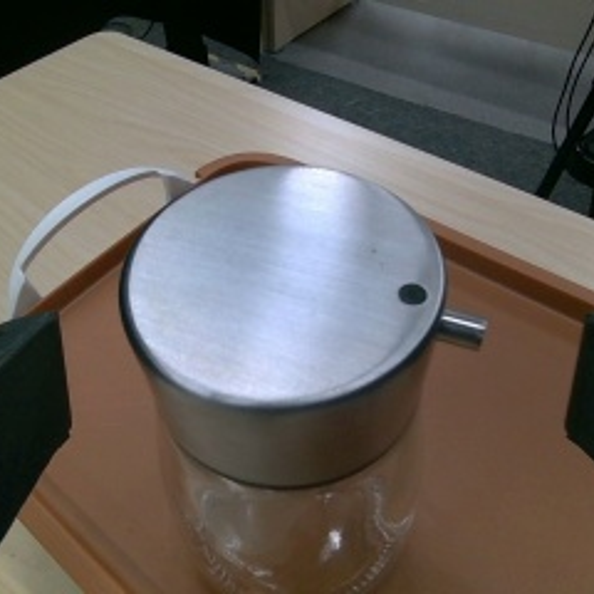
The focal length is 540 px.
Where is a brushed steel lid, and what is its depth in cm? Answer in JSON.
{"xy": [283, 298], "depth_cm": 8.1}
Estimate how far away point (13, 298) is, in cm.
20.1
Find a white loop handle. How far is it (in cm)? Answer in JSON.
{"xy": [80, 206], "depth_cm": 21.2}
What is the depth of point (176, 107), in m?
0.475
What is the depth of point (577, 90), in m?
1.354
